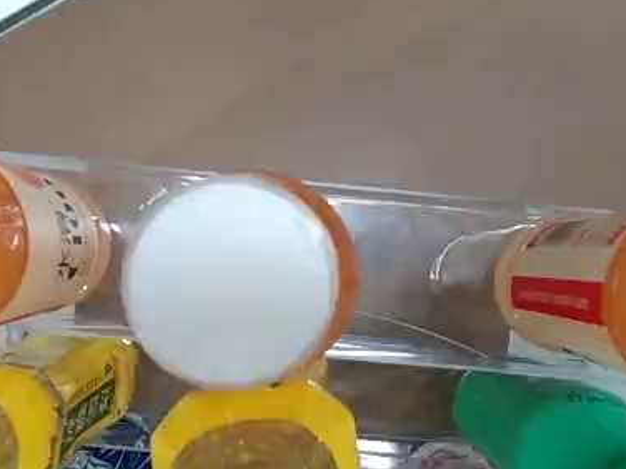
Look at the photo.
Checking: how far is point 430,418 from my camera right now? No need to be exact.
0.46 m
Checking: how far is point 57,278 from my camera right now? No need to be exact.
0.23 m
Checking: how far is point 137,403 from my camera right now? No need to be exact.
0.41 m
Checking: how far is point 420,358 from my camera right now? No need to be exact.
0.30 m
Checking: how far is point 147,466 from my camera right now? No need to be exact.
0.42 m
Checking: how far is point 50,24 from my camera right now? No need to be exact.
0.49 m
